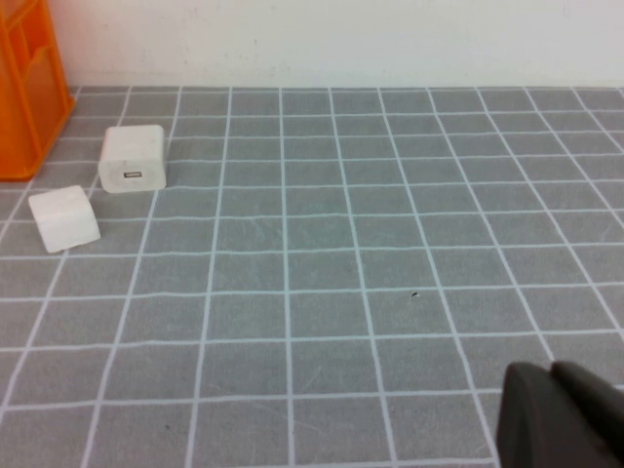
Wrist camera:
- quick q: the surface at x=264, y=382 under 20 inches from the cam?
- yes
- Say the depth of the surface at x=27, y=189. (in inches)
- Looking through the camera, the surface at x=27, y=189 is about 19.3 inches away.
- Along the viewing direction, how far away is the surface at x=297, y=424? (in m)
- Along the camera's viewing axis, the surface at x=297, y=424 is 0.330 meters out.
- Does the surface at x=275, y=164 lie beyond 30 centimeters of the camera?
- yes
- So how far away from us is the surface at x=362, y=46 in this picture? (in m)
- The depth of the surface at x=362, y=46 is 0.633 meters.
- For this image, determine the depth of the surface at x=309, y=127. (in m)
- From the lens, the surface at x=309, y=127 is about 0.589 meters away.
